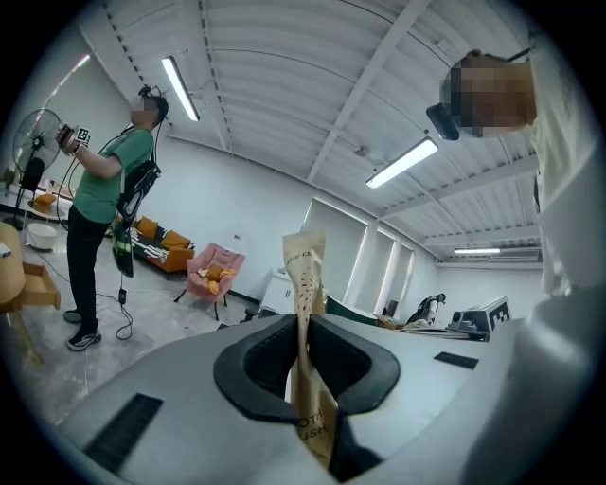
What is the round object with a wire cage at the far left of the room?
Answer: It is an electric fan.
Measure how far the point at 372,170 and the pink armchair at 227,259 are from each other. Reply in plain English.
Answer: From the point at 372,170 to the pink armchair at 227,259 it is 2.86 metres.
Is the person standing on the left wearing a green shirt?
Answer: Yes, the person on the left is wearing a green shirt.
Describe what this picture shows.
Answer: A black gripper holds a brown paper packet above a pale surface in a white room, with one person standing at the left, another leaning in at the right, and some furniture in the background.
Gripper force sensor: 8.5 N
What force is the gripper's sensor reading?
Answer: The gripper's force sensor reads 8.5 N.
